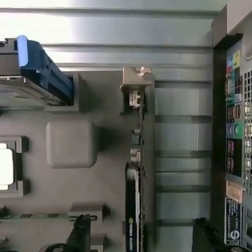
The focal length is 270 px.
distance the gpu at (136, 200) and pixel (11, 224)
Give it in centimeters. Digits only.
16.1
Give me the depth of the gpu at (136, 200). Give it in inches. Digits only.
8.8
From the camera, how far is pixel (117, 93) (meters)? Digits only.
0.302
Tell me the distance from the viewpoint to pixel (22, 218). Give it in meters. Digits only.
0.273
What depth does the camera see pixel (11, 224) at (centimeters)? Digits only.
29.4
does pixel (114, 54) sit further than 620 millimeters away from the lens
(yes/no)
No
